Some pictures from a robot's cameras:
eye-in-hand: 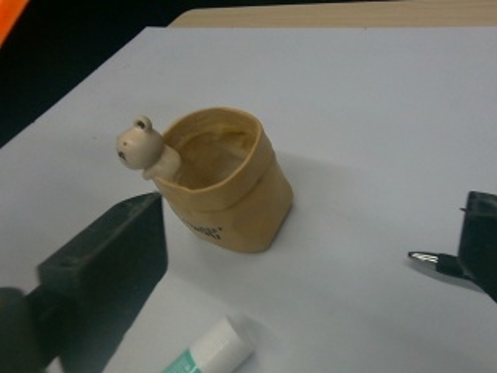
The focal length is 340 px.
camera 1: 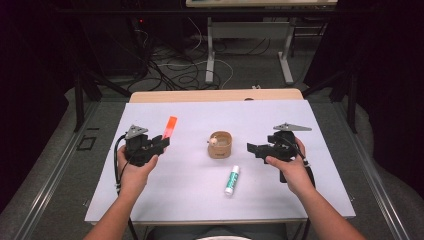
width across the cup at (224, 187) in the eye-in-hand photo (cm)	7.0
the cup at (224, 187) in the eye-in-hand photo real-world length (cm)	10.2
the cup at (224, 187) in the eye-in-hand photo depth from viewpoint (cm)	18.0
